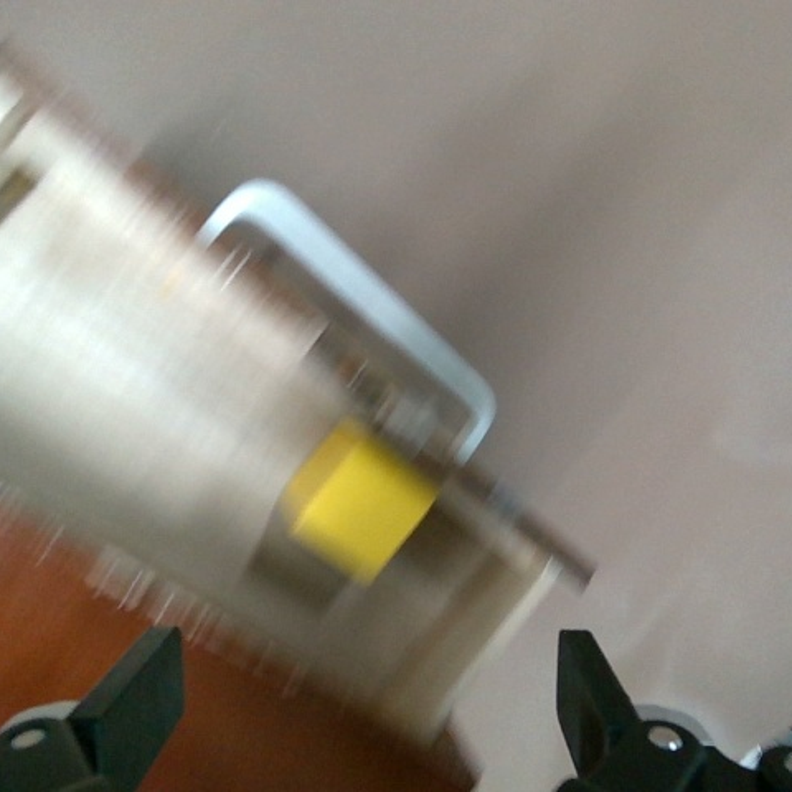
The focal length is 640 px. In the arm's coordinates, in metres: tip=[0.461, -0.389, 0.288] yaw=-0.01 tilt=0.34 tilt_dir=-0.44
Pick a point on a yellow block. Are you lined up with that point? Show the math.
Yellow block: at (357, 499)
Spot straight below the gripper: (288, 458)
Gap right in the image ≈ 0.024 m
Gap up in the image ≈ -0.007 m
Image right, in the arm's axes = (cos(yaw), sin(yaw)) = (cos(-0.01), sin(-0.01)) = (1.000, -0.010)
Image up, in the arm's axes = (-sin(yaw), cos(yaw)) = (0.010, 1.000)
Move = gap right · image right + gap up · image up = 0.024 · (1.000, -0.010) + (-0.007) · (0.010, 1.000) = (0.024, -0.007) m
Goal = tip + move = (0.461, -0.389) + (0.024, -0.007) = (0.485, -0.396) m
Distance to move = √(0.024² + (-0.007)²) = 0.025 m
Lined up (within 0.02 m)? 0.025 ≥ 0.02, so no
